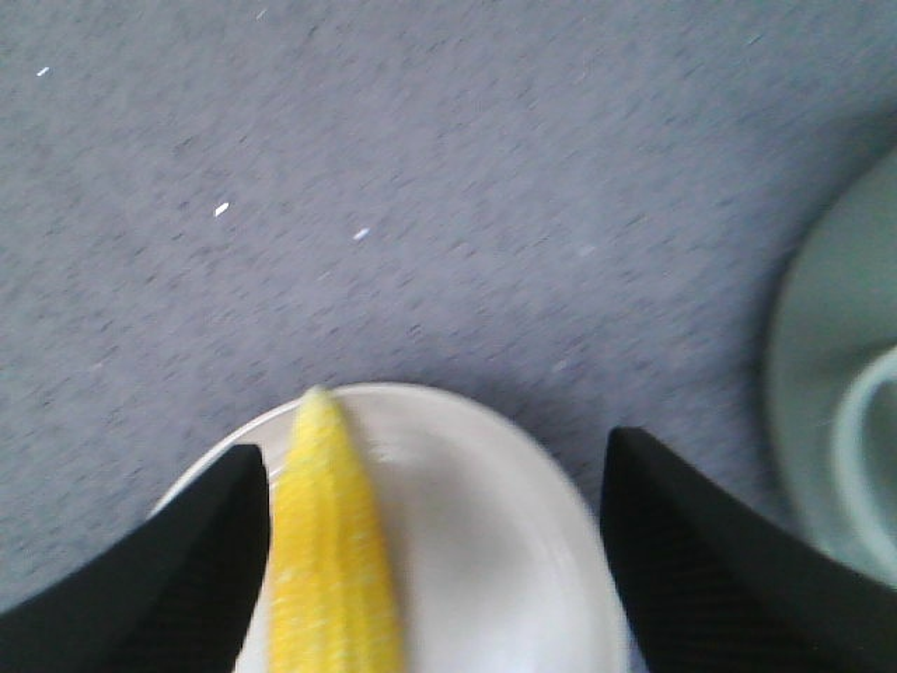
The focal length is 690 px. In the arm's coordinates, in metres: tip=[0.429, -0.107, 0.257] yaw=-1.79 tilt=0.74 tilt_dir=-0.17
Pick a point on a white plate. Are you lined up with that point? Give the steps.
White plate: pixel (506, 588)
Where the gripper would land if lowered straight down: (441, 534)
Offset right in the picture ≈ 0.026 m
Offset up in the picture ≈ -0.019 m
Picture right, in the arm's axes = (cos(yaw), sin(yaw)) = (cos(-1.79), sin(-1.79)) = (-0.217, -0.976)
Picture up, in the arm's axes = (-sin(yaw), cos(yaw)) = (0.976, -0.217)
Move = offset right * picture right + offset up * picture up = 0.026 * (-0.217, -0.976) + (-0.019) * (0.976, -0.217) = (-0.024, -0.021) m
New position = tip + move = (0.429, -0.107) + (-0.024, -0.021) = (0.405, -0.128) m
Distance to move = sqrt((-0.024)^2 + (-0.021)^2) = 0.032 m
Lined up (within 0.02 m)? 0.032 >= 0.02, so no
